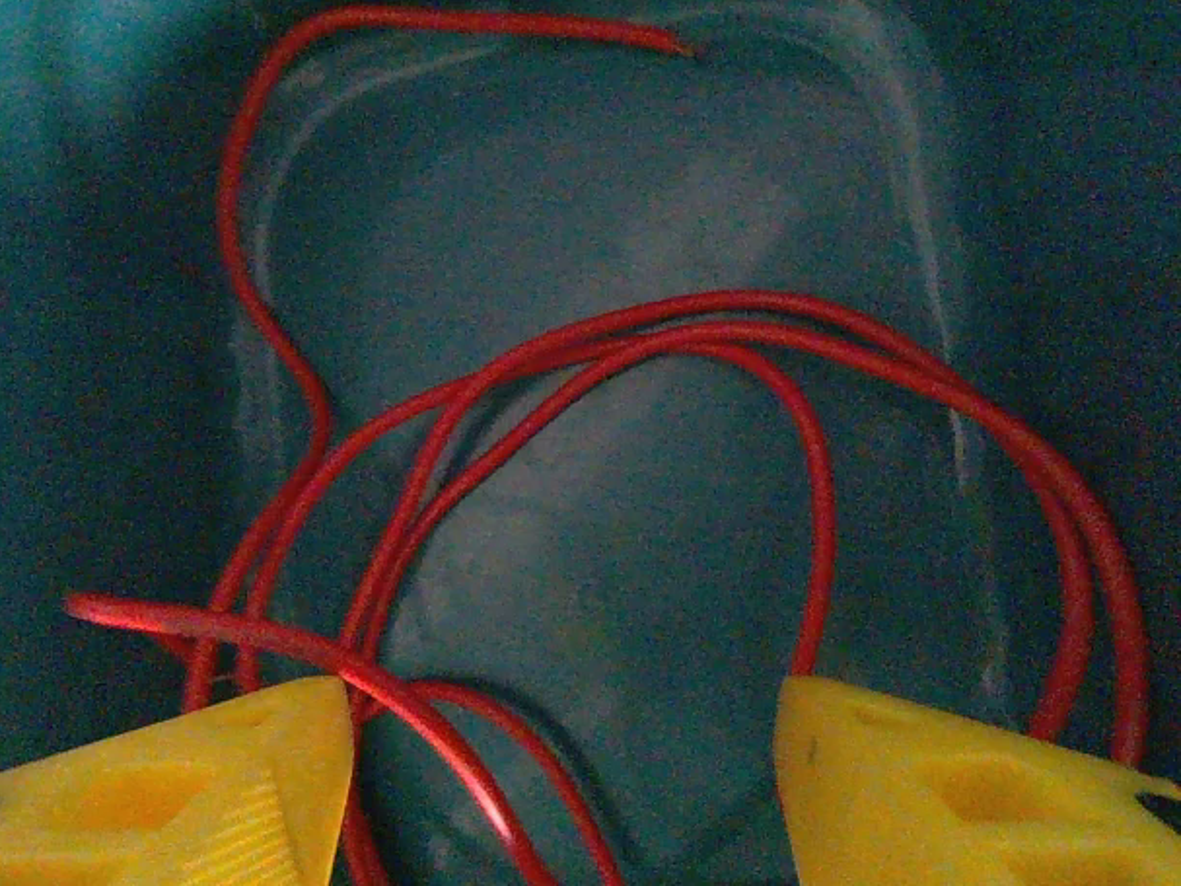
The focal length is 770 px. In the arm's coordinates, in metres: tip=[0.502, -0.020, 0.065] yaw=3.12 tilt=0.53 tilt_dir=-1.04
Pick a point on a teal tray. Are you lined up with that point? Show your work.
Teal tray: pixel (55, 246)
Going straight down, the gripper lands at: (638, 621)
Gap right in the image ≈ -0.088 m
Gap up in the image ≈ 0.065 m
Image right, in the arm's axes = (cos(yaw), sin(yaw)) = (cos(3.12), sin(3.12)) = (-1.000, 0.022)
Image up, in the arm's axes = (-sin(yaw), cos(yaw)) = (-0.022, -1.000)
Move = gap right × image right + gap up × image up = -0.088 × (-1.000, 0.022) + 0.065 × (-0.022, -1.000) = (0.087, -0.067) m
New position = tip + move = (0.502, -0.020) + (0.087, -0.067) = (0.589, -0.087) m
Length of the move = √(0.087² + (-0.067)²) = 0.110 m
Lined up (within 0.02 m)? 0.110 ≥ 0.02, so no
